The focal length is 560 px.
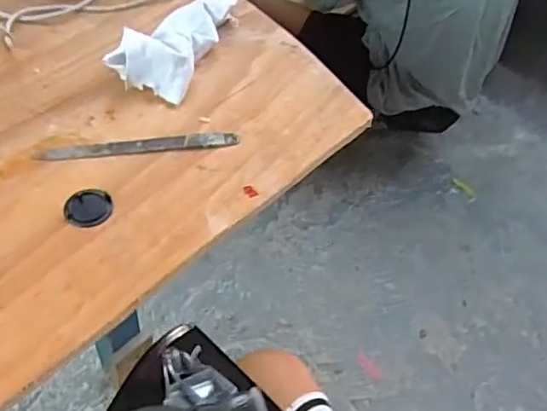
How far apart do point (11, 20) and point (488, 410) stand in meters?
1.066

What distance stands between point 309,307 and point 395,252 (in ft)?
0.866

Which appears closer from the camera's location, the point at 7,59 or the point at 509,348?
the point at 7,59

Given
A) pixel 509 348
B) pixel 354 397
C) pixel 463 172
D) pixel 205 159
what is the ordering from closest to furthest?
pixel 205 159 → pixel 354 397 → pixel 509 348 → pixel 463 172

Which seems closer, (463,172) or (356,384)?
(356,384)

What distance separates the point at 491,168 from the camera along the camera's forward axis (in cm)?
159.4

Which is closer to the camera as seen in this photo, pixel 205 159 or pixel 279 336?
pixel 205 159

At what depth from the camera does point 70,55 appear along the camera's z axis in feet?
1.565

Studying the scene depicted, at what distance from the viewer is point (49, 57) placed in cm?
47.4

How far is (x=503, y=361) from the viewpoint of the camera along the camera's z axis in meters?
1.202

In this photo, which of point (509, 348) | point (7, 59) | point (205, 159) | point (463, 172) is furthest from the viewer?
point (463, 172)

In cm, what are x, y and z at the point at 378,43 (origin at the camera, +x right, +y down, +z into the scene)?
(23.4, -36.1, 125.1)

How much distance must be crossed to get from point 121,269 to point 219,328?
2.646 ft

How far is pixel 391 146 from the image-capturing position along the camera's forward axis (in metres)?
1.481

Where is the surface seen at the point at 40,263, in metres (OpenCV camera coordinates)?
(-0.147, 0.037, 0.355)

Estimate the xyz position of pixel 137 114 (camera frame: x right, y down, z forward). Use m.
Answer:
(-0.108, -0.072, 0.445)

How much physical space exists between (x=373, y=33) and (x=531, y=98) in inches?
30.83

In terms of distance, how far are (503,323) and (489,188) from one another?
1.504ft

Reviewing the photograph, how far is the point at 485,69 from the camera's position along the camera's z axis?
4.149ft

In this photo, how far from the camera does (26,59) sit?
0.469 m

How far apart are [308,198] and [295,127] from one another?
0.932 m

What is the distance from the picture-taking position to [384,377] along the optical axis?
1127mm

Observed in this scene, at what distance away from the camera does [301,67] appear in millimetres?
496
